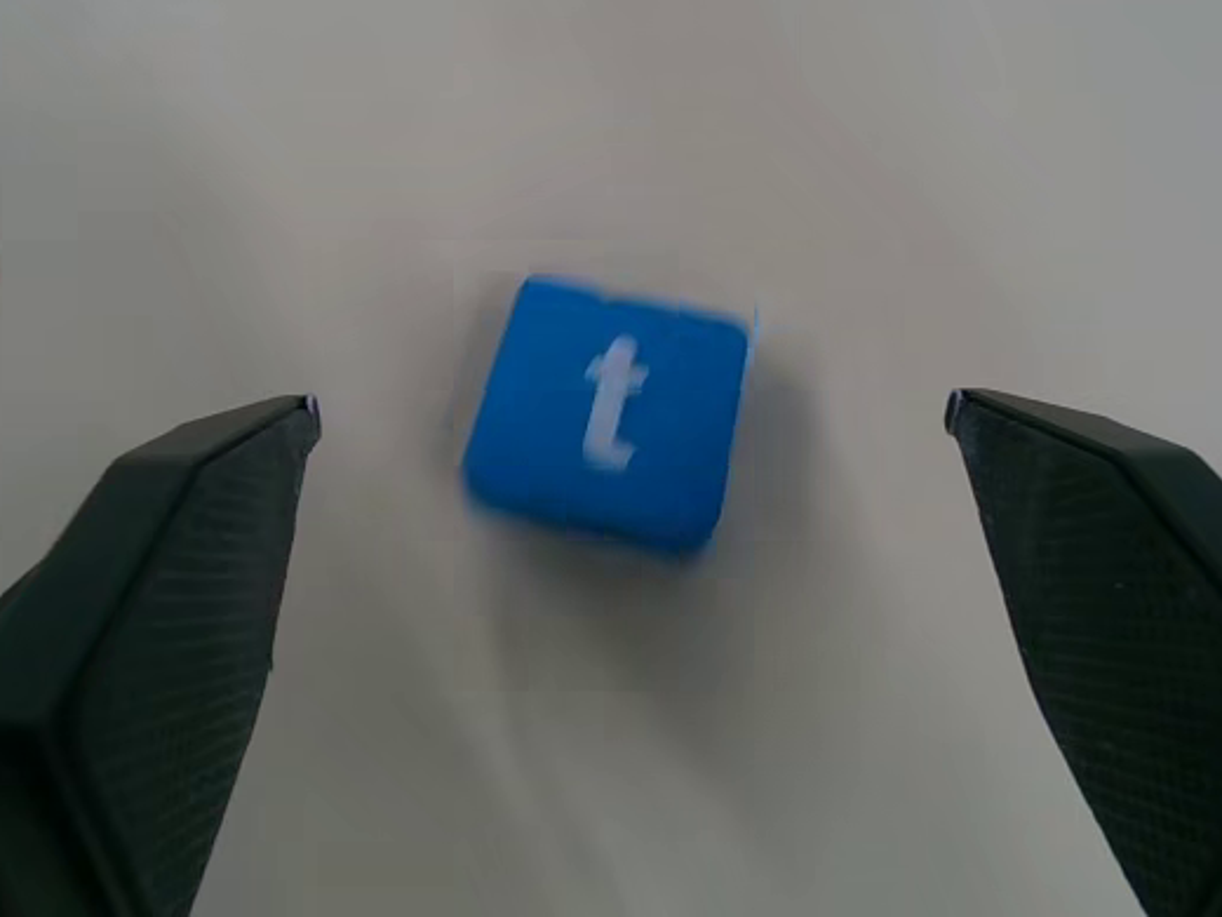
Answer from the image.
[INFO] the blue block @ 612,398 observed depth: 11.4 cm.
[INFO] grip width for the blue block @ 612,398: 3.0 cm.
